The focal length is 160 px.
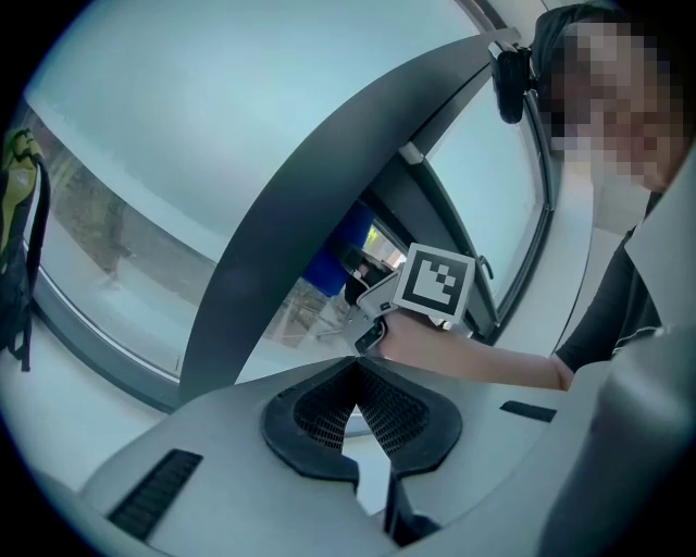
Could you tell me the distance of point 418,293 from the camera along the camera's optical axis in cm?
14.8

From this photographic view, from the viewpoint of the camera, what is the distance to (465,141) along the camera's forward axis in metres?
0.299

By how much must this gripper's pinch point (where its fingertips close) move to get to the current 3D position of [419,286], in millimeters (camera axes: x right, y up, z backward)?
(56, 44, -39)

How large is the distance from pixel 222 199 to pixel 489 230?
691 mm

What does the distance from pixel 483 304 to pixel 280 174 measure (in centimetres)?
67.0

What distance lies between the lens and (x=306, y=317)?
0.364m

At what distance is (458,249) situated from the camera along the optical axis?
32.7 cm

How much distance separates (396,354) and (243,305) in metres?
0.183

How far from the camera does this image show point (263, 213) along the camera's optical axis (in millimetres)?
136

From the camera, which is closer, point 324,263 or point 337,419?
point 337,419

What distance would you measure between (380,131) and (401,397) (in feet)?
0.745

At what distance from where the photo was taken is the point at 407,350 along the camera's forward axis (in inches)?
6.88

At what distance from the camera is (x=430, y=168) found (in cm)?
21.1

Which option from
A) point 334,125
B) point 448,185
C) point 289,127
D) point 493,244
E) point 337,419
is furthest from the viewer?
point 493,244

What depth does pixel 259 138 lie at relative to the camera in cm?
17.4

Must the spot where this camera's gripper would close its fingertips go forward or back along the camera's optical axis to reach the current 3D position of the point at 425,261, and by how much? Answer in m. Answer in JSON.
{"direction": "forward", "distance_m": 0.040}

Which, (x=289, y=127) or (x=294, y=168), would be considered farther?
(x=289, y=127)

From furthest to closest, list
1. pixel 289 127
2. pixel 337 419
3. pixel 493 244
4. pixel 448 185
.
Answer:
pixel 493 244 > pixel 448 185 > pixel 289 127 > pixel 337 419

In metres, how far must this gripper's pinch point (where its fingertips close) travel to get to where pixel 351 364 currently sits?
0.016

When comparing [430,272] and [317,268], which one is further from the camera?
[317,268]

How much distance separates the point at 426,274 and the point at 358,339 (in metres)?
0.116

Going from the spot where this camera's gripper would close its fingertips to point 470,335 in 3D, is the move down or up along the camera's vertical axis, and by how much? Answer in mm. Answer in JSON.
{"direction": "down", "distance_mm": 249}

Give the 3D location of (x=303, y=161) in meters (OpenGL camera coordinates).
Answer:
(-0.044, 0.107, -0.131)

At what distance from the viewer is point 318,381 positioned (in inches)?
2.89

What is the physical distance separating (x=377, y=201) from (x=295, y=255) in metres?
0.148

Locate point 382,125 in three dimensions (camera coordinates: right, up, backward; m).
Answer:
(0.033, 0.164, -0.140)

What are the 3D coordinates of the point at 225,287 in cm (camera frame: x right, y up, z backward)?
(-12.9, -1.2, -14.4)
